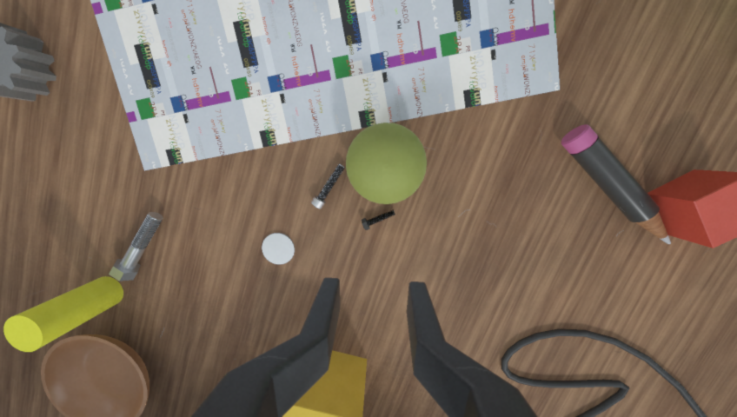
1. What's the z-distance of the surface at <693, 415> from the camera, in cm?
The camera is 24 cm from the surface at <693, 415>.
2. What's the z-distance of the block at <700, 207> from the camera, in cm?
The camera is 17 cm from the block at <700, 207>.
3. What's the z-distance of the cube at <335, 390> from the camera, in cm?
The camera is 20 cm from the cube at <335, 390>.
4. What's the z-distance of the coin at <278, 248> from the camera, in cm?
The camera is 22 cm from the coin at <278, 248>.
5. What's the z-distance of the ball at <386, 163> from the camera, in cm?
The camera is 16 cm from the ball at <386, 163>.
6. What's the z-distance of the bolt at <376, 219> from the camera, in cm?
The camera is 21 cm from the bolt at <376, 219>.
